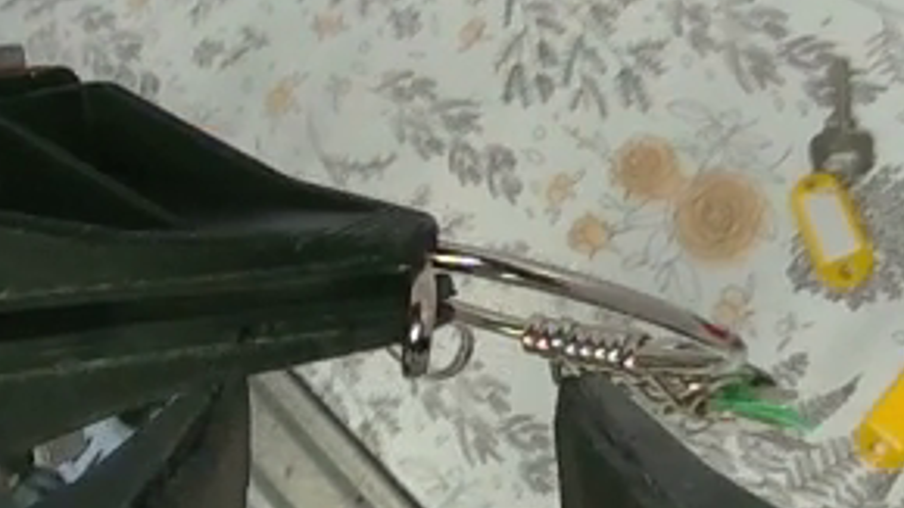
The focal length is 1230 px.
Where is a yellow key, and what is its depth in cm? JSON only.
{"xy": [824, 210], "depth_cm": 49.0}
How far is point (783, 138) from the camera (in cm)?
51.1
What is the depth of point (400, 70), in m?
0.62
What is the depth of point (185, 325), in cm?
17.4
